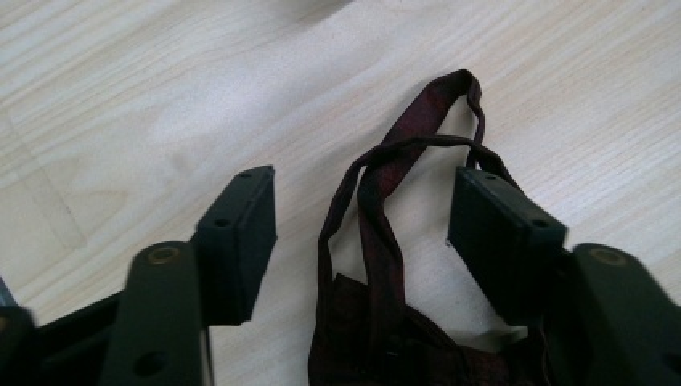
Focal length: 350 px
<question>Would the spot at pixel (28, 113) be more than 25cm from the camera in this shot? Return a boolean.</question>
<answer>false</answer>
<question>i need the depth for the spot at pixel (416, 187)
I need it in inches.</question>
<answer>5.4in</answer>
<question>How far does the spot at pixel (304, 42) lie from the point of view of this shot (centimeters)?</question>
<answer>13.6cm</answer>
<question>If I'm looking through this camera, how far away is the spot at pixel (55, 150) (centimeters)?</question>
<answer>13.7cm</answer>
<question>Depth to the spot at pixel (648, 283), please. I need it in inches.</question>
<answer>2.5in</answer>
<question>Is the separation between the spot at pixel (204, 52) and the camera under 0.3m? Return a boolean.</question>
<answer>true</answer>
